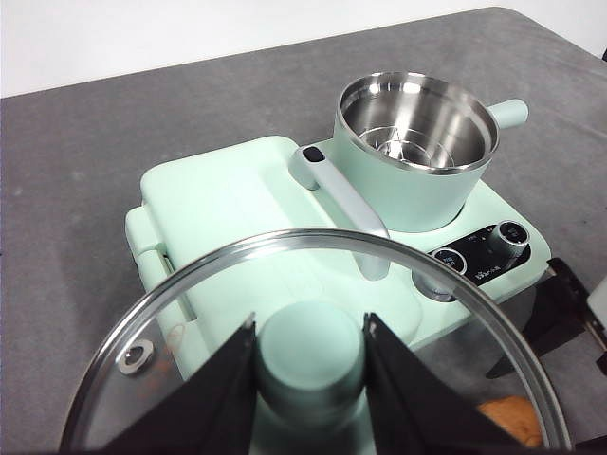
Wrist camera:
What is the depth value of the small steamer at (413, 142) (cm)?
Approx. 48.1 cm.
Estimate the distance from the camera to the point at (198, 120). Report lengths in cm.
Approx. 60.7 cm.
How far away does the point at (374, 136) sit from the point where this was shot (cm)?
Approx. 47.4 cm.
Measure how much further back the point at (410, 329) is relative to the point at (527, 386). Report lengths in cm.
Approx. 18.6 cm.
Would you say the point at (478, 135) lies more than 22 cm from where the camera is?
Yes.
